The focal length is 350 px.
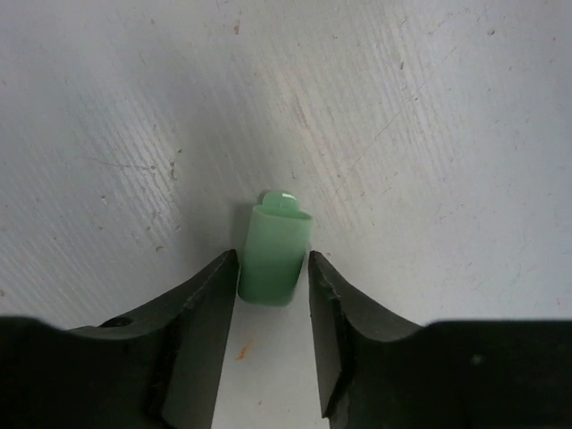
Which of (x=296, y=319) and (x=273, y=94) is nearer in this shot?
(x=273, y=94)

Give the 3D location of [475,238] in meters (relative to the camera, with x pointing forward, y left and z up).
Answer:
(0.164, -0.089, -0.009)

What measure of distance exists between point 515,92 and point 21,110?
19.0cm

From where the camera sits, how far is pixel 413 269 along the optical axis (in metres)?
0.17

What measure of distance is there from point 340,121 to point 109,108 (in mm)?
86

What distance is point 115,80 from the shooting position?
0.400 feet

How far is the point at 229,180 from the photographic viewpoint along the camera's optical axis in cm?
13.9

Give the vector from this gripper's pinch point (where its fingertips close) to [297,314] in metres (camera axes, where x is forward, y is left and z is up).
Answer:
(0.014, -0.011, -0.027)

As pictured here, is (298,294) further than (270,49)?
Yes

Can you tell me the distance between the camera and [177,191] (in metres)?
0.14

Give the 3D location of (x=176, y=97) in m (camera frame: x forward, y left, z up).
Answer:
(0.127, 0.040, 0.044)

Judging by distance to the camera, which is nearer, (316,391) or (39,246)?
(39,246)

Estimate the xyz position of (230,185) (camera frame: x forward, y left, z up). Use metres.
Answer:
(0.139, 0.022, 0.014)

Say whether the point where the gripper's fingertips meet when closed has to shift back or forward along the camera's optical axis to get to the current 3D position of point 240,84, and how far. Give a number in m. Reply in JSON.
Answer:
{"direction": "back", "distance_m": 0.021}

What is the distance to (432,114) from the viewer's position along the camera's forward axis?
0.466 feet

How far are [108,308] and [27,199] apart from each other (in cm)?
5.4

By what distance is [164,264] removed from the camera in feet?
0.48

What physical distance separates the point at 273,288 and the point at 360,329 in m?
0.08

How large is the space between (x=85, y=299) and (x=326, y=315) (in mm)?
112

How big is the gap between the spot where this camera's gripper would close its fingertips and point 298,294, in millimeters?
24

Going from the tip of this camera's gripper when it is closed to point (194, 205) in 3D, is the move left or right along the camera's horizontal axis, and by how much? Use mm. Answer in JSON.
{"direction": "left", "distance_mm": 30}

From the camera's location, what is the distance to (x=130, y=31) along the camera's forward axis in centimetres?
11.8

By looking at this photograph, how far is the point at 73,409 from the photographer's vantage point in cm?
4.3

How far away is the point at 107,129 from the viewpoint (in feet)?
0.41

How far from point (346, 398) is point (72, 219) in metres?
0.12
